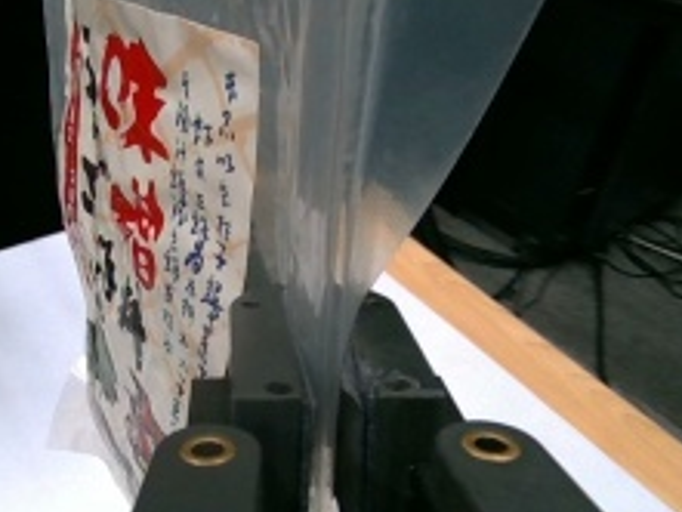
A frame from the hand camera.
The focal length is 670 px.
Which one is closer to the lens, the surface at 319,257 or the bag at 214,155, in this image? The surface at 319,257
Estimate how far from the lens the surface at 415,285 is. About 60.1 centimeters
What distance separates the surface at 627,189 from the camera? About 174.5 centimeters
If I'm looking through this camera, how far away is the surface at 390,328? About 9.5 centimeters
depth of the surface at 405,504 About 8.1 centimeters
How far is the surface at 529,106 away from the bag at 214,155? About 160.7 centimeters
